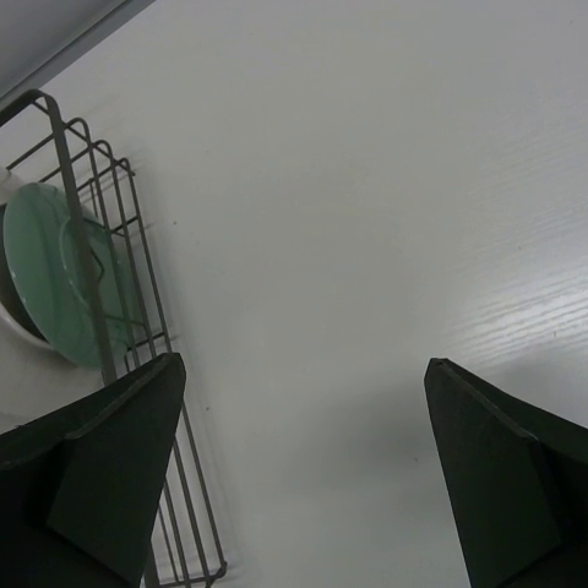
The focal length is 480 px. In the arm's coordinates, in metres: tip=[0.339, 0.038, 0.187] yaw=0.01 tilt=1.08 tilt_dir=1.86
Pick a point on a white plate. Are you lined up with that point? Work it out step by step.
White plate: pixel (14, 376)
Spot straight below the gripper: (439, 373)
Offset right in the image ≈ -0.253 m
Offset up in the image ≈ -0.002 m
Image right, in the arm's axes = (cos(yaw), sin(yaw)) = (cos(0.01), sin(0.01)) = (1.000, 0.010)
Image up, in the arm's axes = (-sin(yaw), cos(yaw)) = (-0.010, 1.000)
Move = offset right × image right + offset up × image up = -0.253 × (1.000, 0.010) + (-0.002) × (-0.010, 1.000) = (-0.253, -0.005) m
New position = tip + move = (0.339, 0.038) + (-0.253, -0.005) = (0.086, 0.033) m
Length of the move = √((-0.253)² + (-0.005)²) = 0.253 m
Lined up (within 0.02 m)? 0.253 ≥ 0.02, so no
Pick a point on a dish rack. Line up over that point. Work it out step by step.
Dish rack: pixel (96, 178)
Spot straight below the gripper: (439, 373)
Offset right in the image ≈ -0.260 m
Offset up in the image ≈ 0.162 m
Image right, in the arm's axes = (cos(yaw), sin(yaw)) = (cos(0.01), sin(0.01)) = (1.000, 0.010)
Image up, in the arm's axes = (-sin(yaw), cos(yaw)) = (-0.010, 1.000)
Move = offset right × image right + offset up × image up = -0.260 × (1.000, 0.010) + 0.162 × (-0.010, 1.000) = (-0.262, 0.159) m
New position = tip + move = (0.339, 0.038) + (-0.262, 0.159) = (0.077, 0.197) m
Length of the move = √((-0.262)² + 0.159²) = 0.306 m
Lined up to begin with (within 0.02 m)? 0.306 ≥ 0.02, so no
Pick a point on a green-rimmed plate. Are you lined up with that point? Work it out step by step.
Green-rimmed plate: pixel (41, 254)
Spot straight below the gripper: (439, 373)
Offset right in the image ≈ -0.238 m
Offset up in the image ≈ 0.080 m
Image right, in the arm's axes = (cos(yaw), sin(yaw)) = (cos(0.01), sin(0.01)) = (1.000, 0.010)
Image up, in the arm's axes = (-sin(yaw), cos(yaw)) = (-0.010, 1.000)
Move = offset right × image right + offset up × image up = -0.238 × (1.000, 0.010) + 0.080 × (-0.010, 1.000) = (-0.239, 0.078) m
New position = tip + move = (0.339, 0.038) + (-0.239, 0.078) = (0.100, 0.116) m
Length of the move = √((-0.239)² + 0.078²) = 0.251 m
Lined up (within 0.02 m)? 0.251 ≥ 0.02, so no
